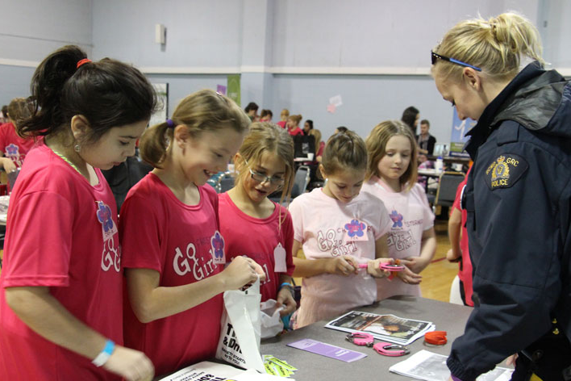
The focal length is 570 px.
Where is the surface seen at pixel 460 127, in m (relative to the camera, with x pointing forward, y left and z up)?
(9.37, -2.88, 1.03)

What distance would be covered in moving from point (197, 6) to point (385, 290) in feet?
36.9

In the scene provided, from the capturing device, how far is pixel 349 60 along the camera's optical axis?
1082 cm

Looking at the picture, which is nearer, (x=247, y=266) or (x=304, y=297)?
(x=247, y=266)

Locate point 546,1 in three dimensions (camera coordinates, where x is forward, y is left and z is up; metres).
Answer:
(8.81, -4.05, 2.94)

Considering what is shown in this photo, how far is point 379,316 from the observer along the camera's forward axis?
2.10m

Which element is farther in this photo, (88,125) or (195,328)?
(195,328)

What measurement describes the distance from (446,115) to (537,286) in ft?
30.0

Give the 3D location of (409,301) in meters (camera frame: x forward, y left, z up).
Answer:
(2.37, -0.51, -0.46)

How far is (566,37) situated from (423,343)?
27.5 ft

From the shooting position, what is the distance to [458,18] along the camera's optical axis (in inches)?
372

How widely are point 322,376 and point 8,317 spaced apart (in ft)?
2.59

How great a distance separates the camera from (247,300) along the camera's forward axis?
1497 millimetres

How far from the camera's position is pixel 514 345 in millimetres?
1130

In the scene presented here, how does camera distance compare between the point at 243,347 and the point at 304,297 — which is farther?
the point at 304,297

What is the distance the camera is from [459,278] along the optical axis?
2.81 metres

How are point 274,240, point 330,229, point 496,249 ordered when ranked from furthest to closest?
point 330,229, point 274,240, point 496,249

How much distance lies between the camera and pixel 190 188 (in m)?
1.60

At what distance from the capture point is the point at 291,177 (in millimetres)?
2031

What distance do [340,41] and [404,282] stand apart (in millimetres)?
8969

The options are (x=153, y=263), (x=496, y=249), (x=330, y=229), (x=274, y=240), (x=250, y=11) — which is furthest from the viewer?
(x=250, y=11)

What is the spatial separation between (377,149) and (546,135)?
1.56 m

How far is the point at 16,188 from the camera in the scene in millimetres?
1148
